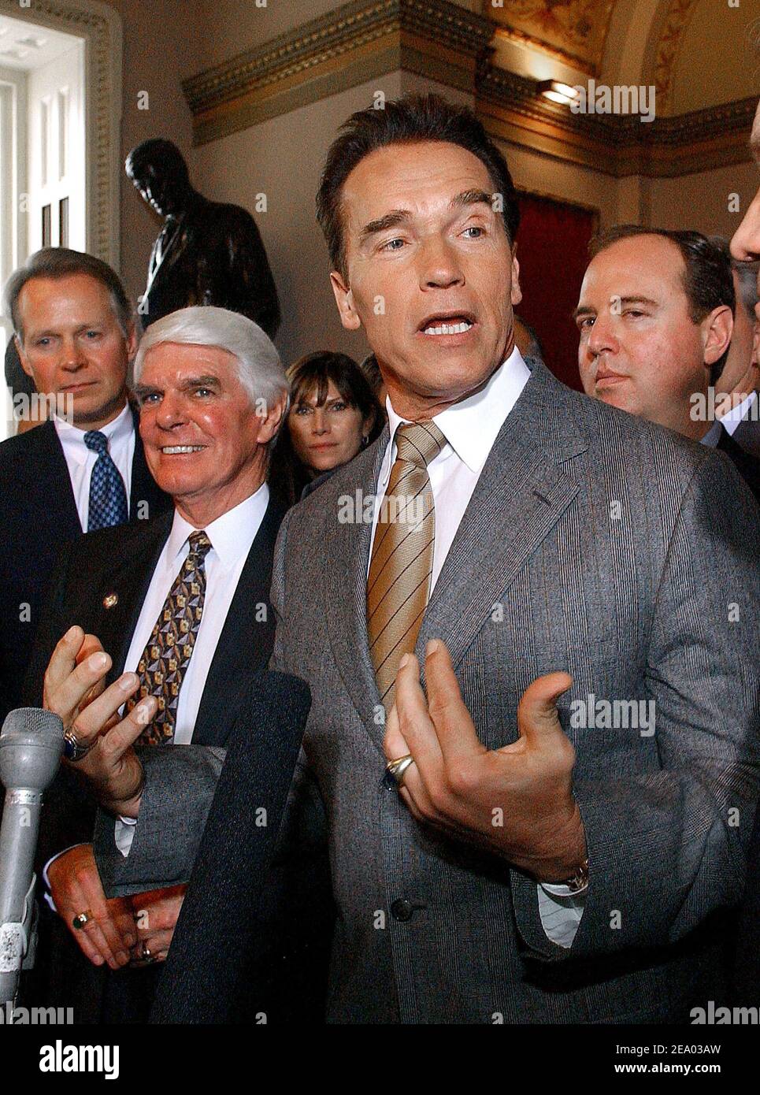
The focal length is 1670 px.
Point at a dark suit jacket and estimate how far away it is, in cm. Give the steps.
Position in the image: (215, 715)
Edges: (75, 1018), (171, 514)
Span in pixels = √((171 - 75)² + (1018 - 514)²) = 513 px
Physical span ≈ 59.2 cm
Distance = focal length · physical span / span in pixels = 1670 · 59.2 / 513 = 192.7 cm
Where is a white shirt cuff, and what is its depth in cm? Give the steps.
Position in the image: (561, 911)
Edges: (557, 884), (565, 948)
Span in pixels = √((565 - 557)² + (948 - 884)²) = 64 px
Physical span ≈ 5.5 cm
Distance = focal length · physical span / span in pixels = 1670 · 5.5 / 64 = 143.5 cm
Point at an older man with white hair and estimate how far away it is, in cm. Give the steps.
Position in the image: (164, 625)
Edges: (77, 1019), (230, 313)
Span in pixels = √((230 - 77)² + (1019 - 313)²) = 722 px
Physical span ≈ 86.0 cm
Distance = focal length · physical span / span in pixels = 1670 · 86.0 / 722 = 198.9 cm
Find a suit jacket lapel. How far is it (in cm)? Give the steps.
Position in the image: (476, 545)
Edges: (341, 673), (571, 410)
Span in pixels = √((571 - 341)² + (673 - 410)²) = 349 px
Physical span ≈ 32.0 cm
Distance = focal length · physical span / span in pixels = 1670 · 32.0 / 349 = 153.1 cm
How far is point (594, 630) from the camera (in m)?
1.47
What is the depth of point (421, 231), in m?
1.65
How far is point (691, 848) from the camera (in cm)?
140.2
